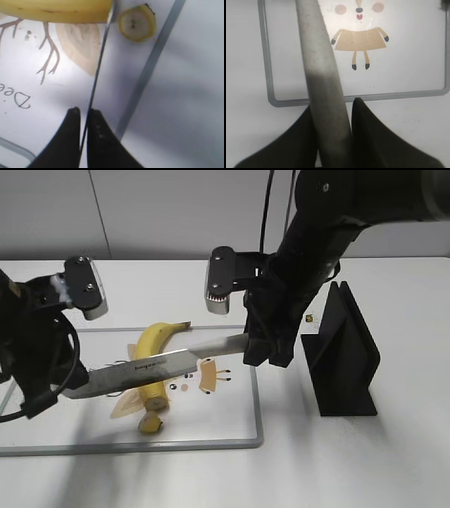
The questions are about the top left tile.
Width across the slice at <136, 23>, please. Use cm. About 3.4 centimeters.
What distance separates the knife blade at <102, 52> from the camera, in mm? About 218 millimeters.
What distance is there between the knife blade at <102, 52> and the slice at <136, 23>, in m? About 0.041 meters.
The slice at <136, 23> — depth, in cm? About 21.1 centimeters.
